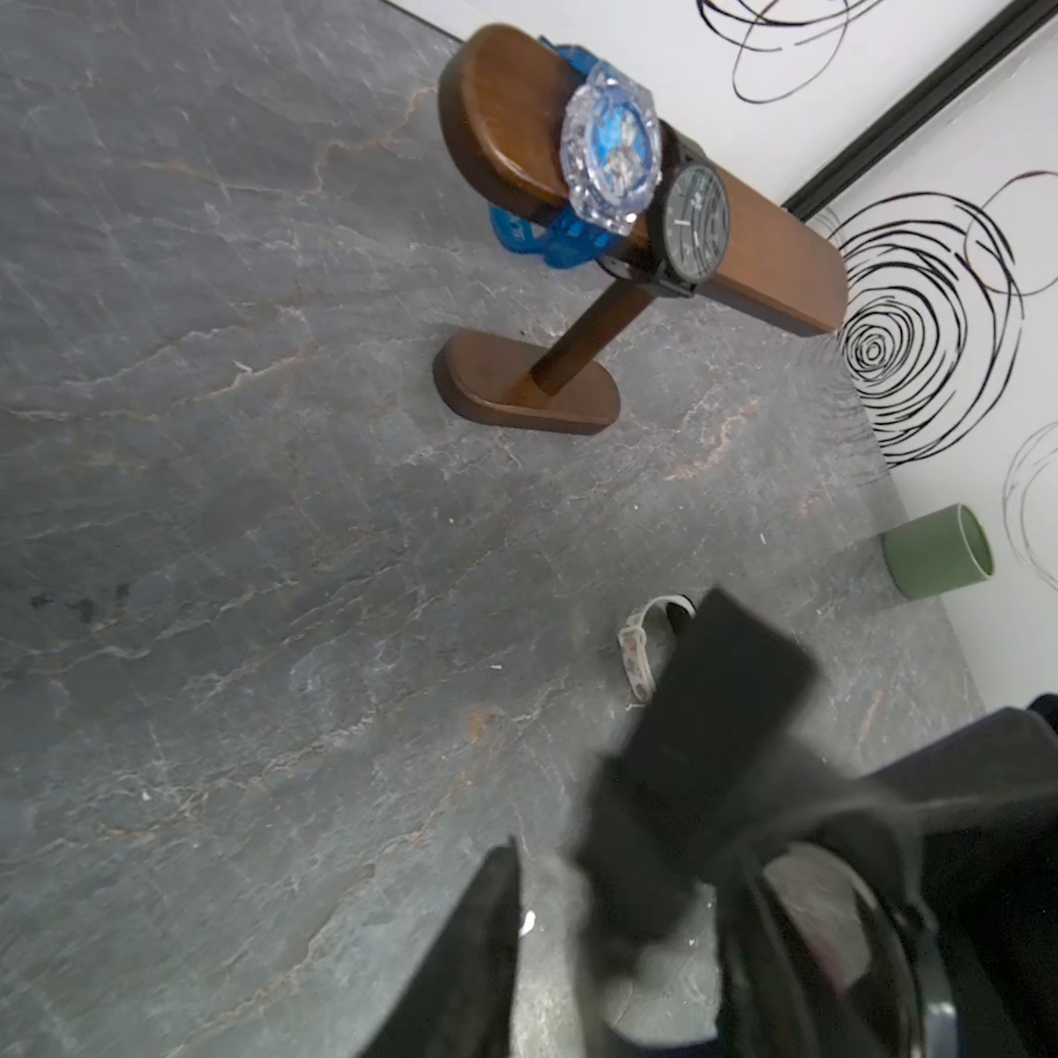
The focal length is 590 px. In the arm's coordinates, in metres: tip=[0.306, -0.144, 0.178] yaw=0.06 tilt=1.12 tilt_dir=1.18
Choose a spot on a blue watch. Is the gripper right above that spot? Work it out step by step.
Blue watch: pixel (610, 126)
Going straight down, the gripper lands at: (290, 865)
Error right in the picture: about 0.002 m
Error up in the picture: about 0.196 m
Picture right, in the arm's axes = (cos(yaw), sin(yaw)) = (cos(0.06), sin(0.06)) = (0.998, 0.060)
Picture up, in the arm's axes = (-sin(yaw), cos(yaw)) = (-0.060, 0.998)
Move = error right * picture right + error up * picture up = 0.002 * (0.998, 0.060) + 0.196 * (-0.060, 0.998) = (-0.010, 0.196) m
New position = tip + move = (0.306, -0.144) + (-0.010, 0.196) = (0.296, 0.052) m
Length of the move = sqrt((-0.010)^2 + 0.196^2) = 0.196 m
Lined up (within 0.02 m)? 0.196 >= 0.02, so no
